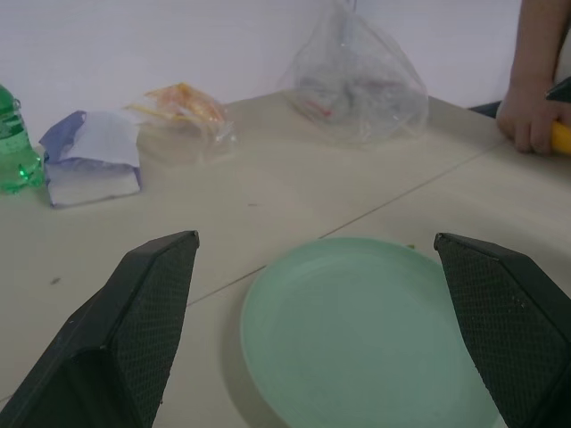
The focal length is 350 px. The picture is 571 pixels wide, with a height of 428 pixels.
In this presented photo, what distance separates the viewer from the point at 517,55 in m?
0.597

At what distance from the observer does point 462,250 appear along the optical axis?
0.292 feet

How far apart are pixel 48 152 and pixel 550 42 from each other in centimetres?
74.2

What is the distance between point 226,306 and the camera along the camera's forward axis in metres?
0.294

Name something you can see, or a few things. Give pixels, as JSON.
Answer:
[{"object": "fruit", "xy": [560, 136]}]

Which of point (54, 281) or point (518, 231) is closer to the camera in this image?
point (54, 281)

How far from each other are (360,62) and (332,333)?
0.426 metres

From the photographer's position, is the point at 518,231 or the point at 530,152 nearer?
the point at 518,231

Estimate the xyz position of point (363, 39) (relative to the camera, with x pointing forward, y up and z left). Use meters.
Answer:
(0.541, 0.273, -0.119)

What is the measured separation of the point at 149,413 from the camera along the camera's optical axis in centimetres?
7.0

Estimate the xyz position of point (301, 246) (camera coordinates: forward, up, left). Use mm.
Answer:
(341, -29, -14)

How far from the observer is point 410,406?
232 mm

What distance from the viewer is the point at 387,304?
0.301 metres

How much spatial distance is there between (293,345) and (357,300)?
0.235ft

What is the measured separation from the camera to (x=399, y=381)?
0.247m

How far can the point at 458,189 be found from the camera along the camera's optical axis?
0.474 metres

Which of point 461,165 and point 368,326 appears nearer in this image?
point 368,326

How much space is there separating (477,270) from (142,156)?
501mm
